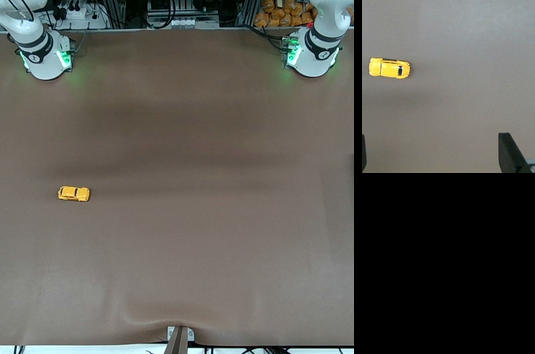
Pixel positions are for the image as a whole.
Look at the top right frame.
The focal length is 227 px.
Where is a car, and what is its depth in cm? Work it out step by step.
Pixel: (390, 69)
Opposite edges: (368, 66), (410, 70)
Apparent size = sqrt((410 - 368)^2 + (70 - 66)^2) = 42 px
Real size ≈ 10.7 cm
Depth = focal length * real size / apparent size = 227 * 10.7 / 42 = 57.8 cm
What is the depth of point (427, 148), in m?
0.617
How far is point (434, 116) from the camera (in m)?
0.610
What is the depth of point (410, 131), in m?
0.614
